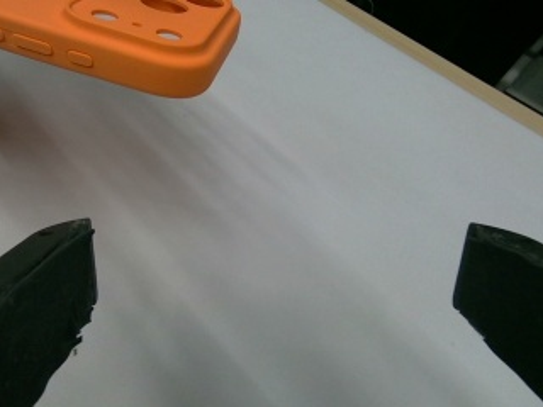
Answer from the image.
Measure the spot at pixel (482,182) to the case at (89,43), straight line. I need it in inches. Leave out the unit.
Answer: 10.0
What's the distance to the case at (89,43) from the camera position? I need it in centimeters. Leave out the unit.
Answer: 10.6
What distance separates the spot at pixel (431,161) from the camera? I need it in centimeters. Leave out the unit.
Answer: 26.1
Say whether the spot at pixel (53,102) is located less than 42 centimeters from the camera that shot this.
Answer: Yes
